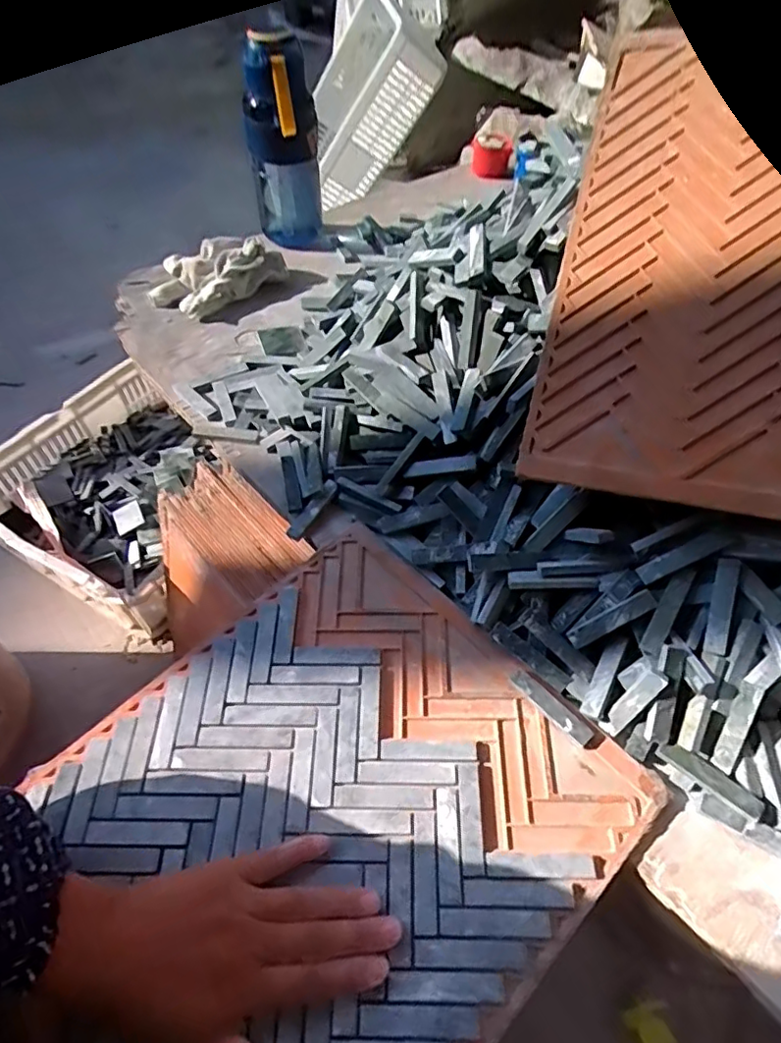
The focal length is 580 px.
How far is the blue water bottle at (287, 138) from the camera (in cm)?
58.5
